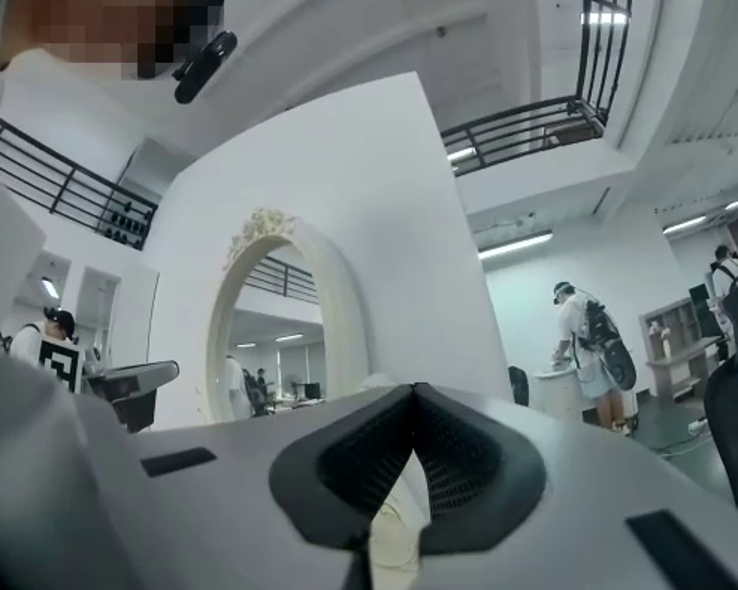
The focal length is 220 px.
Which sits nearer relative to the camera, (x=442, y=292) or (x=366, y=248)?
(x=442, y=292)

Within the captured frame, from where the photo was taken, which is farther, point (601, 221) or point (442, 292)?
point (601, 221)

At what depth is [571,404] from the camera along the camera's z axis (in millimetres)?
1857

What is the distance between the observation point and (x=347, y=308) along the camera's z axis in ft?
1.23

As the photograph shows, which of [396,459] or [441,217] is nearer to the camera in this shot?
[396,459]

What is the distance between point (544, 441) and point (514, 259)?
133.65 inches

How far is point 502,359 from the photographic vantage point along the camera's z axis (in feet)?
0.91

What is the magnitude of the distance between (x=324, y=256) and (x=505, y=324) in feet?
9.90

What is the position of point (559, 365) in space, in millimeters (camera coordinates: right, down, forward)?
(2239, 919, 2090)

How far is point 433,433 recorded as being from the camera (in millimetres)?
86

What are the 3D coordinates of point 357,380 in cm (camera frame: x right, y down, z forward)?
(-1.9, 12.8, 33.7)

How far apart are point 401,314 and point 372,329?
5.5cm

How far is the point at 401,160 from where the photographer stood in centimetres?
43.4

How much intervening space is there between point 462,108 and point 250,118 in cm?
430.0

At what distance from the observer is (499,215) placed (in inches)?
74.79

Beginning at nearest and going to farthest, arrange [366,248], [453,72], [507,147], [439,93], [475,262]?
1. [475,262]
2. [366,248]
3. [507,147]
4. [453,72]
5. [439,93]

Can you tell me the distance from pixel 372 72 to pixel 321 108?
391.1 centimetres

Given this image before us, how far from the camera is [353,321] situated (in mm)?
372

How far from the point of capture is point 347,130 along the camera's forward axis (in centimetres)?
55.4

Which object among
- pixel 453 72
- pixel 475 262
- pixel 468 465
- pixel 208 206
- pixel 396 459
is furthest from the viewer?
pixel 453 72

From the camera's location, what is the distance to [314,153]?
0.60 meters

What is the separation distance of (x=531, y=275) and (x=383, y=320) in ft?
10.25

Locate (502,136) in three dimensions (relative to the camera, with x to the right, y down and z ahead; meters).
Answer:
(1.375, -1.705, 1.794)
